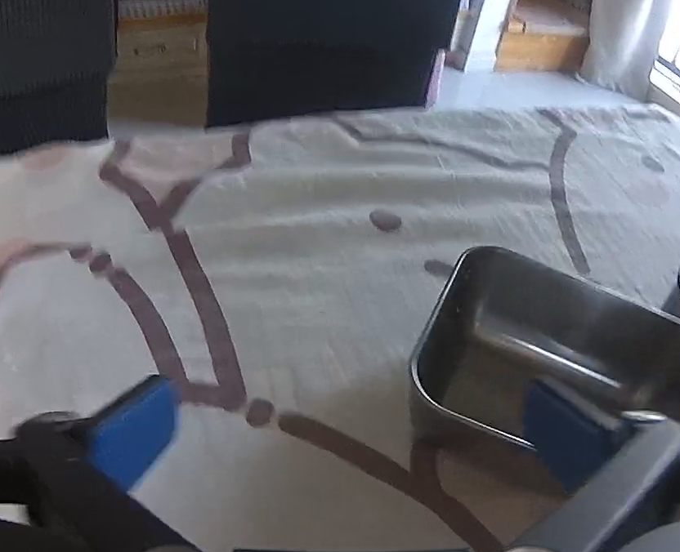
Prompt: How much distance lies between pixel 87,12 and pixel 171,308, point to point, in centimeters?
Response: The actual distance between pixel 87,12 and pixel 171,308 is close to 53.5 centimeters.

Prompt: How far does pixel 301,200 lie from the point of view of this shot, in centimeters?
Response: From the lens, pixel 301,200 is about 36.6 centimeters away.

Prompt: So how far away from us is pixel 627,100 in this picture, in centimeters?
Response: In this image, the depth of pixel 627,100 is roughly 243.7 centimeters.

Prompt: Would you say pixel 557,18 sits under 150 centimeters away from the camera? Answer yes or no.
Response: no

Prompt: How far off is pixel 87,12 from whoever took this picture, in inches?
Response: Measured from the camera, pixel 87,12 is 25.5 inches away.

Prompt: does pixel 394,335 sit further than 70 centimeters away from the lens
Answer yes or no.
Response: no

